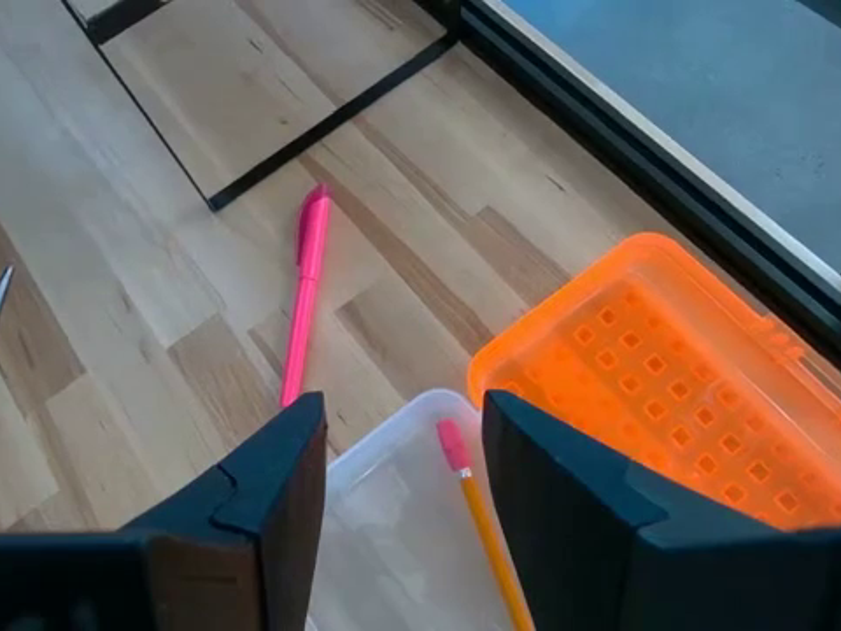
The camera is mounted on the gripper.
If the end effector wanted to touch the pencil at (451,440), how should it shift along each of its own axes (cm)? Round it. Answer in a sentence. In gripper coordinates, the offset from the fingertips to the pencil at (451,440) is 4 cm to the right, 11 cm down and 16 cm forward.
Does reaching the orange lid at (647,356) mean moving the hand left or right? Answer in a sentence. In this image, the orange lid at (647,356) sits on the gripper's right.
What is the Euclidean distance from the gripper fingertips to the pink-red marker at (316,207) (cm)? Round it. Answer in a sentence. The distance separating the pink-red marker at (316,207) from the fingertips is 25 cm.
